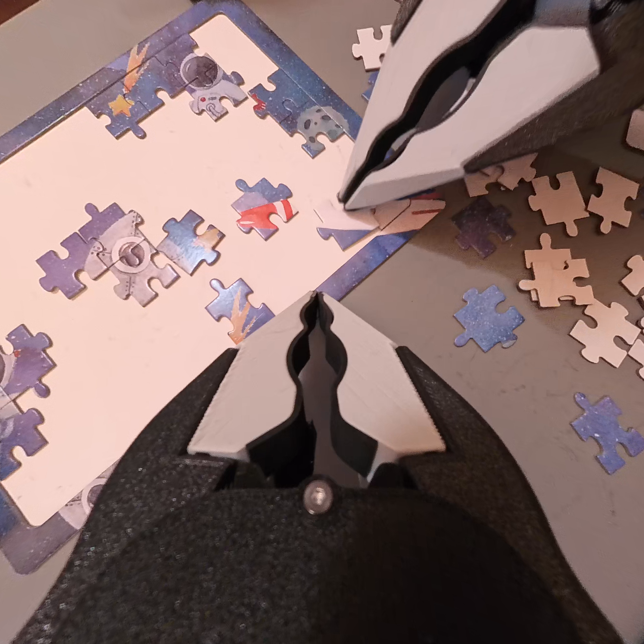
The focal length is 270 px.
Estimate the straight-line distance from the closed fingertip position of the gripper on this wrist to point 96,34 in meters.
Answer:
0.234

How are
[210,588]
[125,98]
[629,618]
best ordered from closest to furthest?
[210,588]
[629,618]
[125,98]

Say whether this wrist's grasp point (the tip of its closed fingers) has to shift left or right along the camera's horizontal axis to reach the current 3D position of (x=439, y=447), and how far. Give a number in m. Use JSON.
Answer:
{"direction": "right", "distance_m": 0.028}

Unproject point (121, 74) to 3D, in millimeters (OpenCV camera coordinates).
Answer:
(-130, -161, 176)

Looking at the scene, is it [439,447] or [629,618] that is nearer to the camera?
[439,447]

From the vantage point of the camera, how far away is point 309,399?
149 millimetres

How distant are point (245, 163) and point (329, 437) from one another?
171 mm

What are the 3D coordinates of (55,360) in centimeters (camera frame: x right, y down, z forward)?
(-14.8, 2.1, 15.0)

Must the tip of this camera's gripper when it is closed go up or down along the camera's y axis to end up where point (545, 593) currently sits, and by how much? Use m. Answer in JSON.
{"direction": "down", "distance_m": 0.055}

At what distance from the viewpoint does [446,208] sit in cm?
16.5

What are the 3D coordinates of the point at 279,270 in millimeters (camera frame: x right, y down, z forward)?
(-25, -30, 159)

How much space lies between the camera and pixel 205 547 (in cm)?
4.5

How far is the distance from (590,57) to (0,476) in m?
0.297

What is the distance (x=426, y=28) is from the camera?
10.1 centimetres

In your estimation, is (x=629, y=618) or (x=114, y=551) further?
(x=629, y=618)

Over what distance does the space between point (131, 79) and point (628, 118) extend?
1.058 ft

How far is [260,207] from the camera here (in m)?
0.163

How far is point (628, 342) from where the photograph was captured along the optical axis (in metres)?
0.152

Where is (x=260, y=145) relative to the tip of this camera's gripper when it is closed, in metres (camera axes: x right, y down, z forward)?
(-0.039, -0.097, 0.018)

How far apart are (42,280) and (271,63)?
0.644 feet

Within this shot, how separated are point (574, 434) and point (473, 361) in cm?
6.5

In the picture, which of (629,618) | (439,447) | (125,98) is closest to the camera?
(439,447)

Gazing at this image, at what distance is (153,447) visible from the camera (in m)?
0.064

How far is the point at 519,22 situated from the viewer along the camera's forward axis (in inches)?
3.84

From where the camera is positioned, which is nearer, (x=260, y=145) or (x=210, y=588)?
(x=210, y=588)

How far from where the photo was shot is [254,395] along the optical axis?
7.7cm

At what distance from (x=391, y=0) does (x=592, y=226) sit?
7.97 inches
